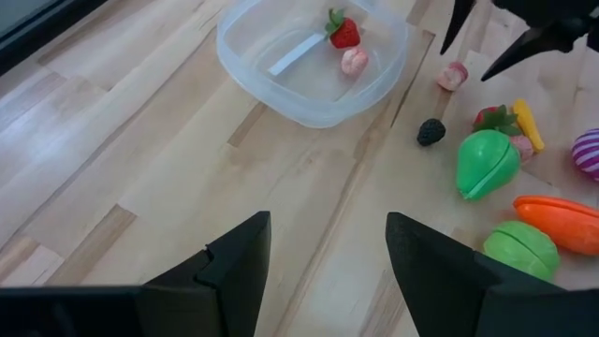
The lateral offset of the green ball located at (x=518, y=244) from the gripper fingertips is 152 mm right.
The left-right offset of the blackberry with respect to the end effector is 113 mm right.
In the left-right direction, the strawberry located at (x=342, y=28) is displaced from the claw by 32 mm right.
Projected onto the approach axis, the distance from the fingertips to the blackberry comes to 186 mm.
